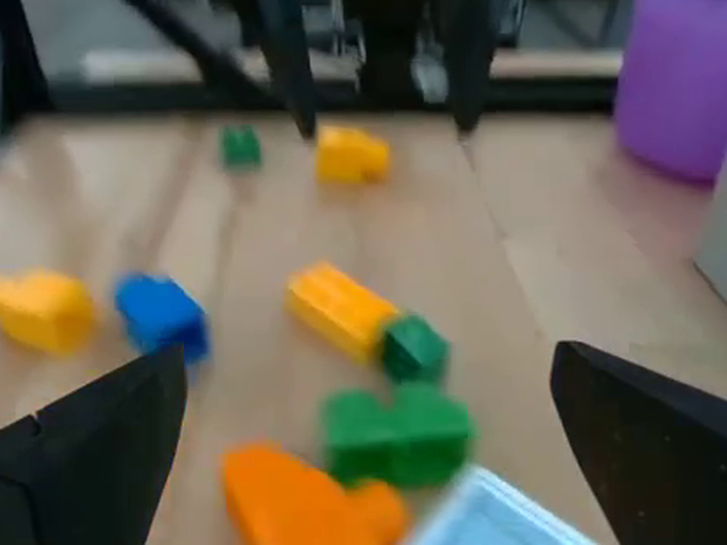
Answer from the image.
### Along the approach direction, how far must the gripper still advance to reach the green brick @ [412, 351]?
145mm

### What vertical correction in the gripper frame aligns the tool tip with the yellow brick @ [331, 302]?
Down 74mm

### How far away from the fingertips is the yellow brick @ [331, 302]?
206mm

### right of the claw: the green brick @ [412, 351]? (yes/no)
Yes

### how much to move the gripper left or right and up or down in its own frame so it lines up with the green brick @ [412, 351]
Right 37mm, then down 78mm

